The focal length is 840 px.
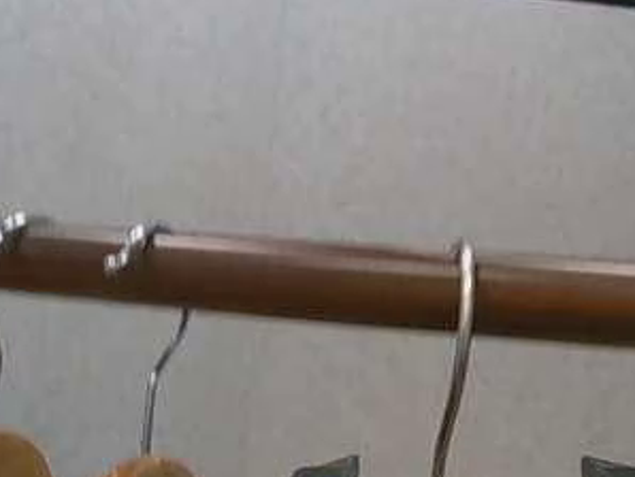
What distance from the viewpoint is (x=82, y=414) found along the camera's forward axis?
5.673ft

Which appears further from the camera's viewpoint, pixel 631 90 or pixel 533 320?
pixel 631 90

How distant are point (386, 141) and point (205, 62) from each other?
0.408 metres

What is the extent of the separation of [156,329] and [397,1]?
847 mm

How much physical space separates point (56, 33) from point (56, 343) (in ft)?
2.090

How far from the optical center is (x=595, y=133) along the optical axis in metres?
1.745

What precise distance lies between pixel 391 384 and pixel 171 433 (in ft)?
1.472

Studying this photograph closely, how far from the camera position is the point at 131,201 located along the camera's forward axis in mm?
1775

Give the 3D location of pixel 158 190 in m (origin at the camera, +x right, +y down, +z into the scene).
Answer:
(-0.317, -0.095, 1.775)

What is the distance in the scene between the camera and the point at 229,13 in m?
1.813

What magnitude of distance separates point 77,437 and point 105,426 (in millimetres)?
58

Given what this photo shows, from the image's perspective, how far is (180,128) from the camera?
70.46 inches

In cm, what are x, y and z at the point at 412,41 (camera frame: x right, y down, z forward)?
(20.5, -41.6, 178.8)

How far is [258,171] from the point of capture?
1.769 meters

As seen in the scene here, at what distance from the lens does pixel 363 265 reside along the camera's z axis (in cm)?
25.7

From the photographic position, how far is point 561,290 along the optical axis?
0.738ft

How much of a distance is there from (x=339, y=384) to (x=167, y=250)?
1.477 metres

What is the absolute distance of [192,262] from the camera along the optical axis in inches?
10.43

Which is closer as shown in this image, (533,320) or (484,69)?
(533,320)

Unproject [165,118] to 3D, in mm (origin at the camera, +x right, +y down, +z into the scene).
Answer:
(-305, -245, 1794)
